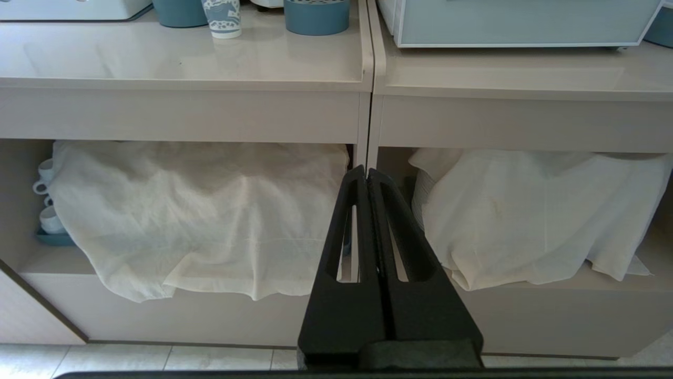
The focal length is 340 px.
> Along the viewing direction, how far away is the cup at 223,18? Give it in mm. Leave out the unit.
558
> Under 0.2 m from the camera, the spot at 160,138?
no
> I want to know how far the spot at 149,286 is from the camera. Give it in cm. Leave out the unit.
80.3
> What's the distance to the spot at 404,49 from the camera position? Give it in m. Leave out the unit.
0.542
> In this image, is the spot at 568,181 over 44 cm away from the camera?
yes
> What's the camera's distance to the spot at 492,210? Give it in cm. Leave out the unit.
73.3
